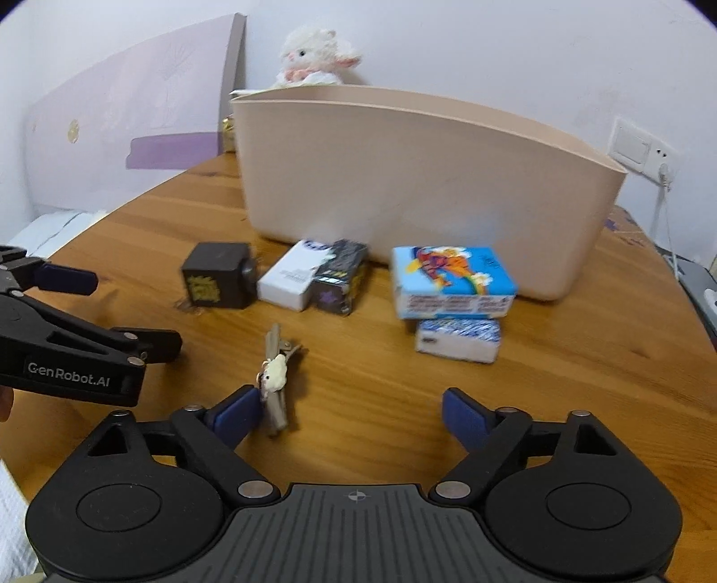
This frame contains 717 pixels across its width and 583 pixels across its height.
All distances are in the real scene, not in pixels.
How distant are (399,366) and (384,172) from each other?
0.116 meters

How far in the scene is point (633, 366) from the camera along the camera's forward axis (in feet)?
0.618

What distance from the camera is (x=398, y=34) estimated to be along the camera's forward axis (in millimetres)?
465

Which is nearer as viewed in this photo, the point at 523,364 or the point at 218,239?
the point at 523,364

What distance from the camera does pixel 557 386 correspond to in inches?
6.92

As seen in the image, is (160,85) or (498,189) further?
(160,85)

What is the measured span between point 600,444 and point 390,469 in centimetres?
9.4

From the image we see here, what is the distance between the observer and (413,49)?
477 millimetres

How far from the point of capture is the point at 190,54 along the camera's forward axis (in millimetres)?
525

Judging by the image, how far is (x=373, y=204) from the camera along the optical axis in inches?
8.32

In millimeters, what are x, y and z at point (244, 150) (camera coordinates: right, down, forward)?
(-84, -120, 216)

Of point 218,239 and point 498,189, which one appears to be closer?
point 498,189

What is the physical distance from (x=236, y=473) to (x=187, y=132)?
814 millimetres

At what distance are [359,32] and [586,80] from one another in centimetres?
44.3

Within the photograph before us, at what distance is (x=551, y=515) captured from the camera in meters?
0.045

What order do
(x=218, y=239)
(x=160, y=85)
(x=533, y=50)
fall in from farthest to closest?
(x=160, y=85) > (x=533, y=50) > (x=218, y=239)

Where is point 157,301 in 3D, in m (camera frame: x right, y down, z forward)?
(-0.144, -0.009, 0.210)

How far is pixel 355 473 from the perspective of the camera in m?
0.136

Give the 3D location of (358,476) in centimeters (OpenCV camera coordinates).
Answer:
(0.0, 7.1, 13.5)

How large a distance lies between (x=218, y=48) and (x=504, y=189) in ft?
2.362

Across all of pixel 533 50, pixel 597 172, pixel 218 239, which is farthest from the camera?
pixel 533 50

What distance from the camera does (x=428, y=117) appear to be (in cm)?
15.9

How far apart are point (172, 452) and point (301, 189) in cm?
19.1
